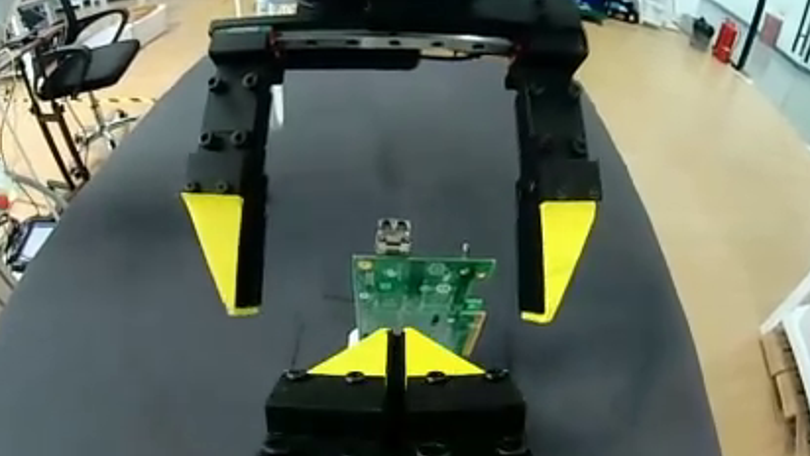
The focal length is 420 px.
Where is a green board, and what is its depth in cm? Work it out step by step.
Pixel: (423, 293)
Edge pixels: (355, 297), (482, 308)
Size in the image = √((482 − 355)² + (308 − 297)²) = 127 px
Physical size ≈ 6.5 cm
Depth = focal length × physical size ÷ size in the image = 420 × 6.5 ÷ 127 = 21.5 cm
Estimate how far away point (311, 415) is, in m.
0.068
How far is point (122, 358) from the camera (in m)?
0.259
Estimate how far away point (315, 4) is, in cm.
13.7
